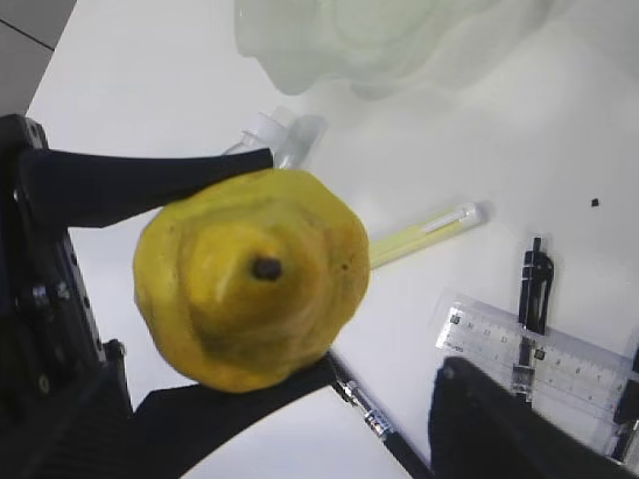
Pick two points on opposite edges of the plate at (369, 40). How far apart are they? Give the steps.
Real size ≈ 20.5 cm
Edge pixels: (237, 48), (512, 48)
Apparent size = 512 − 237 = 275 px
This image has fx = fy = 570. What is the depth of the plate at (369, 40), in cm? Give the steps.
Depth = focal length × real size ÷ apparent size = 570 × 20.5 ÷ 275 = 42.5 cm
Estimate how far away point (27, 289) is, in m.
0.154
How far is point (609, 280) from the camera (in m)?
0.316
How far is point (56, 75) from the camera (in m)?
0.725
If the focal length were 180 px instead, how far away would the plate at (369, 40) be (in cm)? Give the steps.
Depth = focal length × real size ÷ apparent size = 180 × 20.5 ÷ 275 = 13.4 cm
